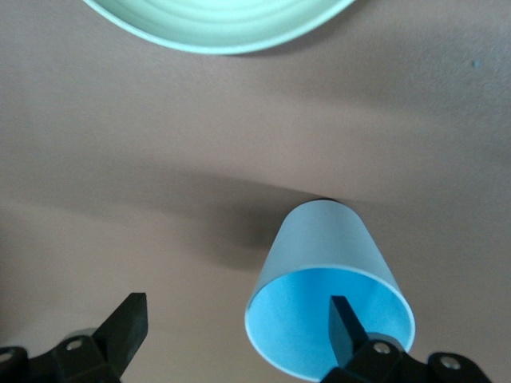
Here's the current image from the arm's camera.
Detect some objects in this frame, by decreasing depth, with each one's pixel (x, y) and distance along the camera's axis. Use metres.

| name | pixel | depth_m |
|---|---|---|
| mint green plate | [197, 26] | 0.155 |
| light blue cup | [322, 250] | 0.139 |

